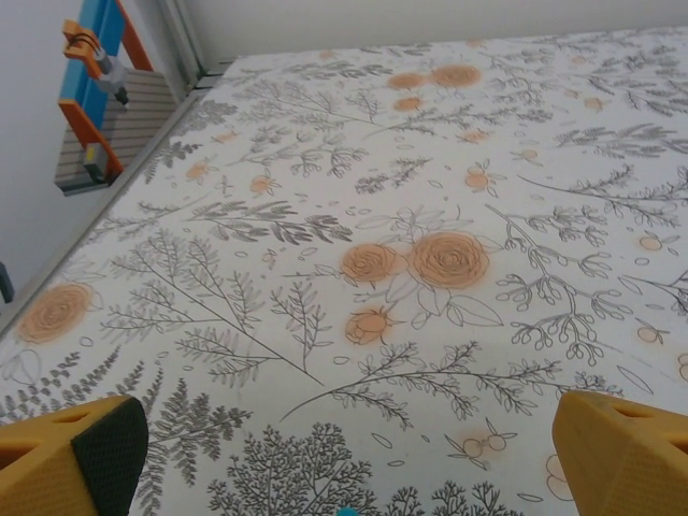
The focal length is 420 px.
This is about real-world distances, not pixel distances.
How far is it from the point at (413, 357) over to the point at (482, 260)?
6.5 cm.

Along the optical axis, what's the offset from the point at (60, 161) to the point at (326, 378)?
-16.8 cm.

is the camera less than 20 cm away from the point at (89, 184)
No.

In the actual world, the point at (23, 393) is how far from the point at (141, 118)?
32.1 cm.

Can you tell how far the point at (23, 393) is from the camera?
19.9 cm.

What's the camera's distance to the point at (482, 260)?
21.4 cm.

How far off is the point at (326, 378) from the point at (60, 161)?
31.3 cm.

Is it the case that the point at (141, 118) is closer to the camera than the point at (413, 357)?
No.

